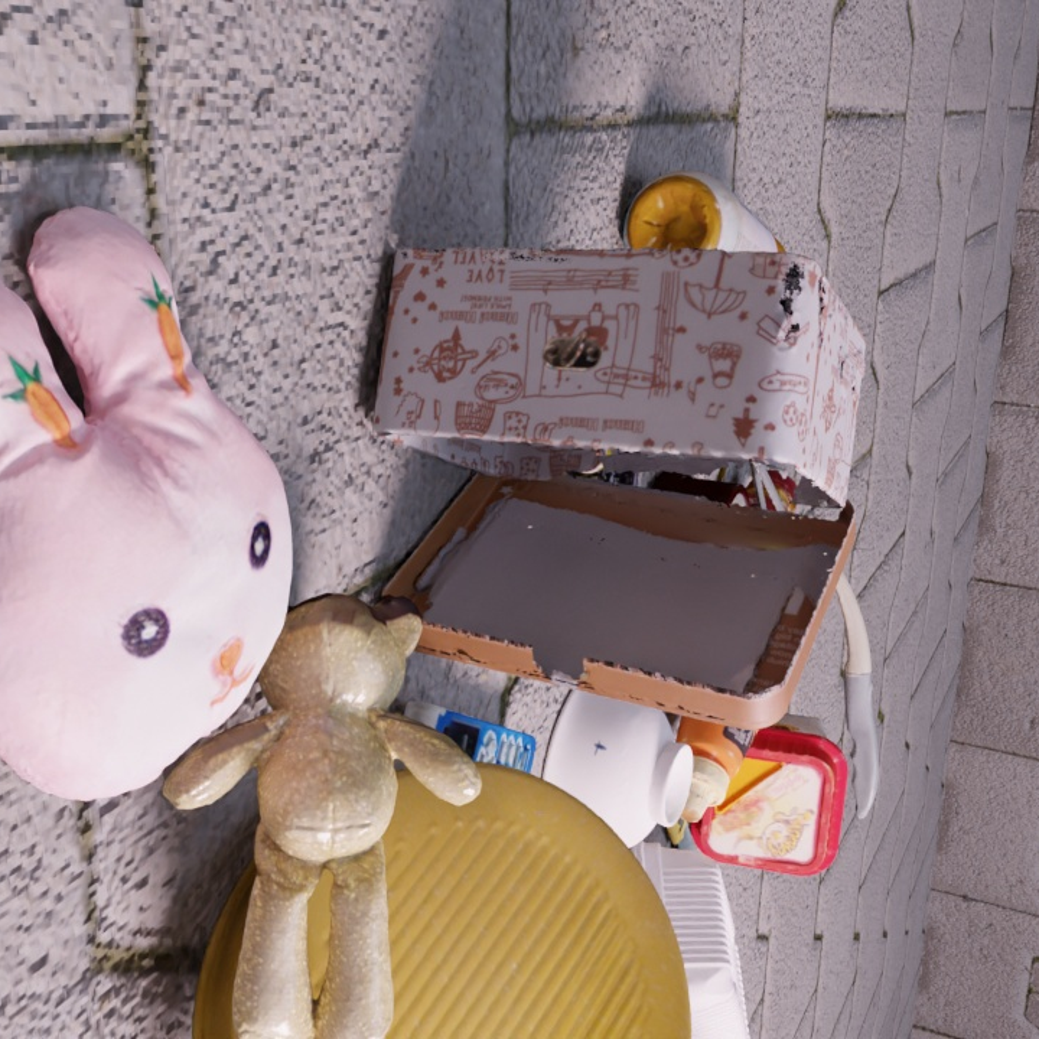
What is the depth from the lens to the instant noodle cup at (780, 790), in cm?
107.3
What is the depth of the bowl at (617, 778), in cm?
79.6
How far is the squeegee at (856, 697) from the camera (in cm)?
105.5
